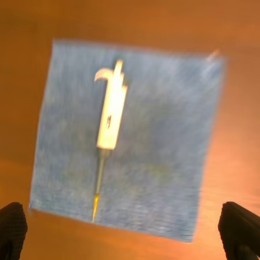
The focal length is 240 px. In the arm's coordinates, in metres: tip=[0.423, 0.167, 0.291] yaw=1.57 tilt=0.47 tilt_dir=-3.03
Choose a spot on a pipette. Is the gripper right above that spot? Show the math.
Pipette: at (112, 115)
Where the gripper would land: (137, 153)
Error right in the image ≈ -0.040 m
Error up in the image ≈ 0.062 m
Image right, in the arm's axes = (cos(yaw), sin(yaw)) = (cos(1.57), sin(1.57)) = (0.001, 1.000)
Image up, in the arm's axes = (-sin(yaw), cos(yaw)) = (-1.000, 0.001)
Move = error right * image right + error up * image up = -0.040 * (0.001, 1.000) + 0.062 * (-1.000, 0.001) = (-0.062, -0.040) m
New position = tip + move = (0.423, 0.167) + (-0.062, -0.040) = (0.361, 0.127) m
Distance to move = sqrt((-0.062)^2 + (-0.040)^2) = 0.074 m
Lined up (within 0.02 m)? 0.074 >= 0.02, so no
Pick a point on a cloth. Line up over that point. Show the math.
Cloth: at (171, 144)
Where the gripper would land: (137, 153)
Error right in the image ≈ 0.055 m
Error up in the image ≈ 0.016 m
Image right, in the arm's axes = (cos(yaw), sin(yaw)) = (cos(1.57), sin(1.57)) = (0.001, 1.000)
Image up, in the arm's axes = (-sin(yaw), cos(yaw)) = (-1.000, 0.001)
Move = error right * image right + error up * image up = 0.055 * (0.001, 1.000) + 0.016 * (-1.000, 0.001) = (-0.016, 0.055) m
New position = tip + move = (0.423, 0.167) + (-0.016, 0.055) = (0.407, 0.222) m
Distance to move = sqrt((-0.016)^2 + 0.055^2) = 0.057 m
Lined up already (within 0.02 m)? 0.057 >= 0.02, so no
